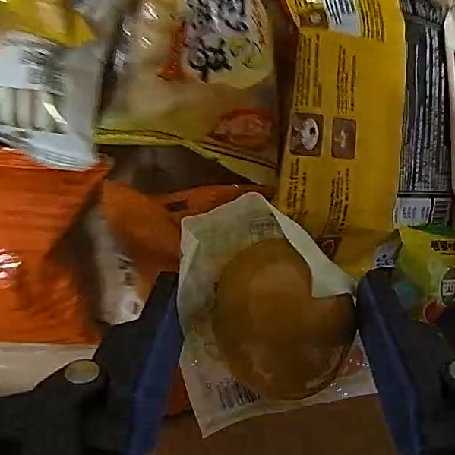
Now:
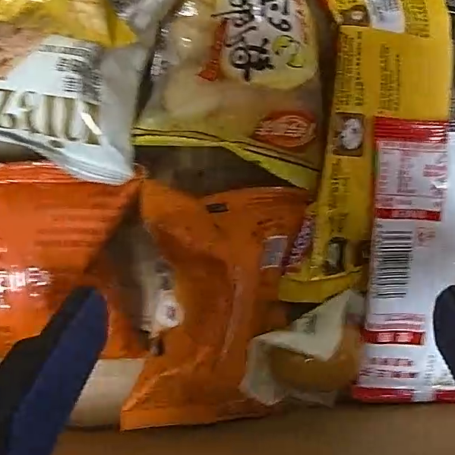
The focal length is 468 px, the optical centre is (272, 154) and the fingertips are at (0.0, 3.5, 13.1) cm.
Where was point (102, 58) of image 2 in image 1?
[65, 52]
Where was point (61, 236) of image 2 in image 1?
[25, 220]
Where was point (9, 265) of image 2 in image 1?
out of view
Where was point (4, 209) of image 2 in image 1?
out of view
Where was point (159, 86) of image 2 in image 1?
[120, 87]
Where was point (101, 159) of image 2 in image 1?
[65, 147]
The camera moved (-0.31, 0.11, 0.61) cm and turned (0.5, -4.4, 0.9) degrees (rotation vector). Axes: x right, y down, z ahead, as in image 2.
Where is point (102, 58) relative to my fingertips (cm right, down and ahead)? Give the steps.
Same point in image 1: (65, 52)
Lens distortion: too large to triangulate
Depth ≈ 15.6 cm
Right of the camera ≈ -6.0 cm
Down from the camera ≈ -3.4 cm
From the fingertips = (right, down, depth) - fingertips = (-6.0, -3.4, 15.6) - (0.0, 3.5, 13.1) = (-6.0, -6.9, 2.5) cm
Is that point where the fingertips would close? no
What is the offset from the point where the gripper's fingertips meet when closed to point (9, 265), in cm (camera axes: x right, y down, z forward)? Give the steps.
Same point in image 1: out of view, so can't triangulate
Depth ≈ 14.5 cm
Right of the camera ≈ -9.4 cm
Down from the camera ≈ 4.0 cm
From the fingertips = (right, down, depth) - fingertips = (-9.4, 4.0, 14.5) - (0.0, 3.5, 13.1) = (-9.4, 0.5, 1.4) cm
Is that point where the fingertips would close? no
